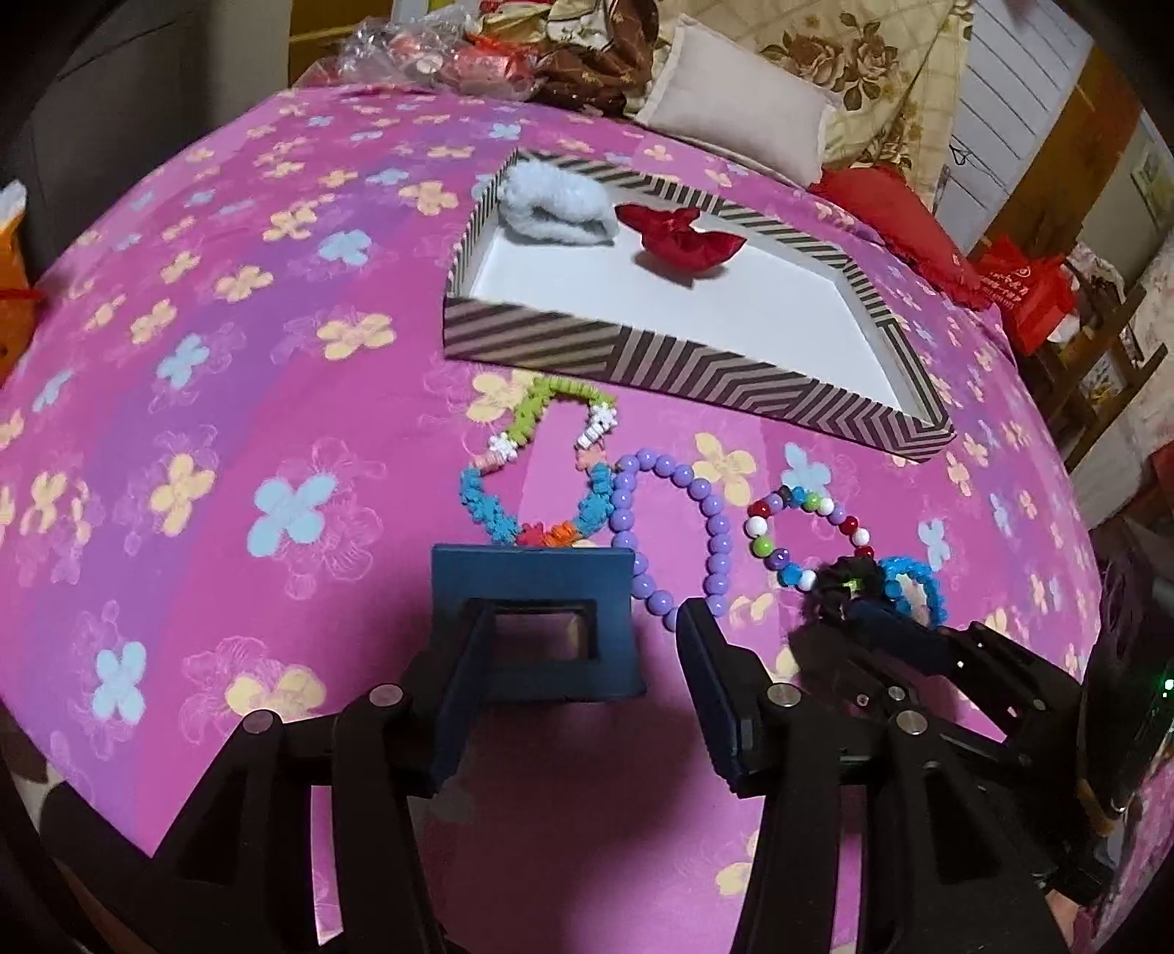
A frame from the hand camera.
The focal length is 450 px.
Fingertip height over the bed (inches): 1.2
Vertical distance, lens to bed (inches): 6.2
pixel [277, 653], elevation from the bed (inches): 0.0
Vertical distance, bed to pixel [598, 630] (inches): 0.9
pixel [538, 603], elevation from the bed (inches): 1.0
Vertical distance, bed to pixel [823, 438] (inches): 0.0
